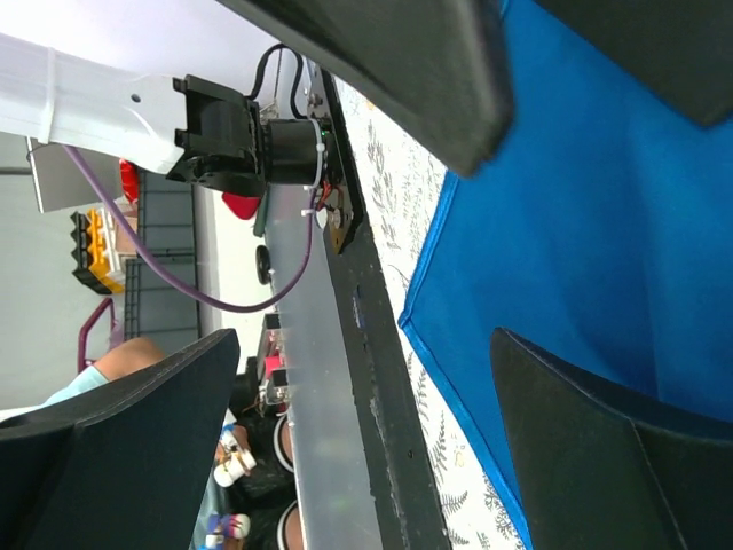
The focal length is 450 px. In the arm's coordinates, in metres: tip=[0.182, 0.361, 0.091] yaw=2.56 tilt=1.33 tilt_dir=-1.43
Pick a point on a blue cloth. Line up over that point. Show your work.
Blue cloth: pixel (586, 243)
Going straight down, the gripper lands at: (540, 326)
Gap right in the image ≈ 0.024 m
Gap up in the image ≈ 0.031 m
Image right, in the arm's axes = (cos(yaw), sin(yaw)) = (cos(2.56), sin(2.56)) = (-0.836, 0.549)
Image up, in the arm's axes = (-sin(yaw), cos(yaw)) = (-0.549, -0.836)
Move = gap right · image right + gap up · image up = 0.024 · (-0.836, 0.549) + 0.031 · (-0.549, -0.836) = (-0.037, -0.013) m
Target = tip + move = (0.182, 0.361) + (-0.037, -0.013) = (0.145, 0.348) m
Length of the move = √((-0.037)² + (-0.013)²) = 0.039 m
Already lined up (within 0.02 m)? 0.039 ≥ 0.02, so no
